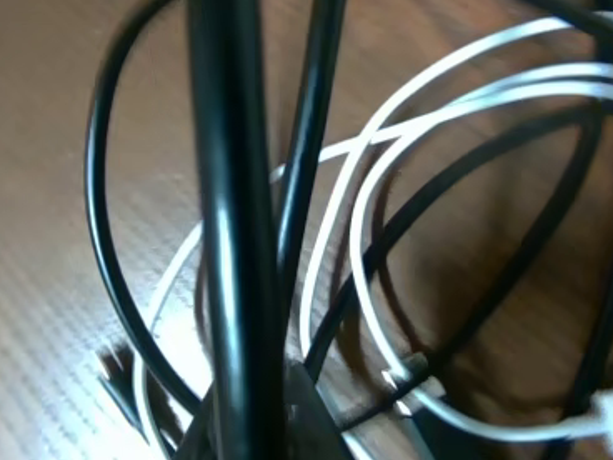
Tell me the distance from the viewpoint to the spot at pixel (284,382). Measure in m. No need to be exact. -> The depth is 0.07 m.
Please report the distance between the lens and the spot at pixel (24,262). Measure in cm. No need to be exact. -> Depth: 18 cm.
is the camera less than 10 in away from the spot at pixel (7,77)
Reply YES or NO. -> YES
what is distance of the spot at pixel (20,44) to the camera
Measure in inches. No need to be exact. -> Around 7 in.
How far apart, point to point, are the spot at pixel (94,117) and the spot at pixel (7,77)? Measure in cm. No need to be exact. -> Around 4 cm.
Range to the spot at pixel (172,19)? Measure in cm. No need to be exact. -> The depth is 17 cm.
